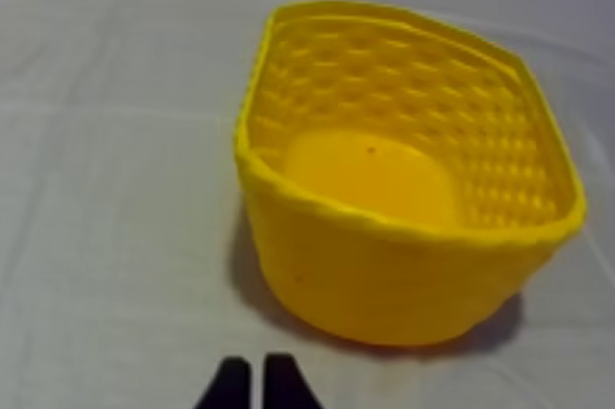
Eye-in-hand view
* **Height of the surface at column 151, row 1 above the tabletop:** 0cm.
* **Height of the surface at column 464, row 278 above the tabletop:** 7cm.
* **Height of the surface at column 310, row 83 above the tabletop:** 4cm.
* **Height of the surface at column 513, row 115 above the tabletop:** 7cm.
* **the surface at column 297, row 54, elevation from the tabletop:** 7cm.
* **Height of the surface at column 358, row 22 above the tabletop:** 9cm.
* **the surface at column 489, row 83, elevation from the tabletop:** 7cm.
